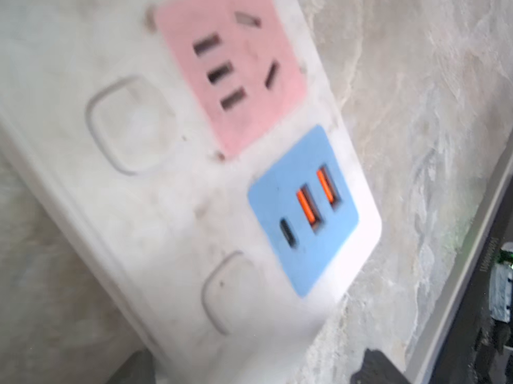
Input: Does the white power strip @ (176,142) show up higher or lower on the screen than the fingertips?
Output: In the photo, the white power strip @ (176,142) appears higher than the fingertips.
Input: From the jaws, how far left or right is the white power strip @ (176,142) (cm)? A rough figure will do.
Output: It's 2 cm to the left.
